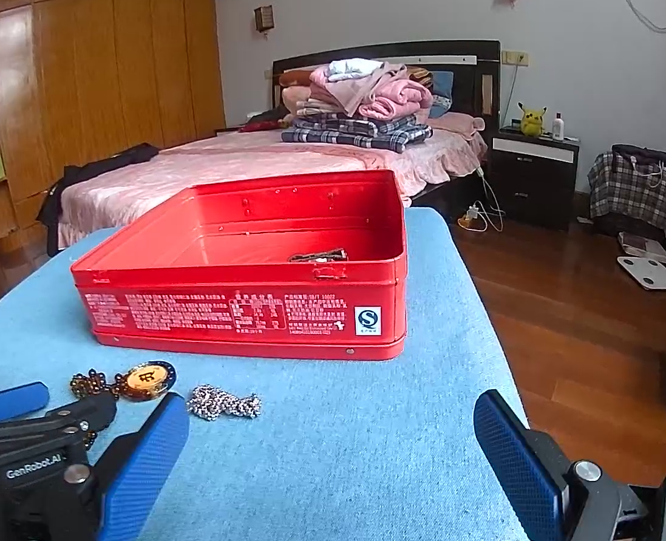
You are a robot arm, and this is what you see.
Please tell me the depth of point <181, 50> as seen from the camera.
I'd estimate 3025 mm.

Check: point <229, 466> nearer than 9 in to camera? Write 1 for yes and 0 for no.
1

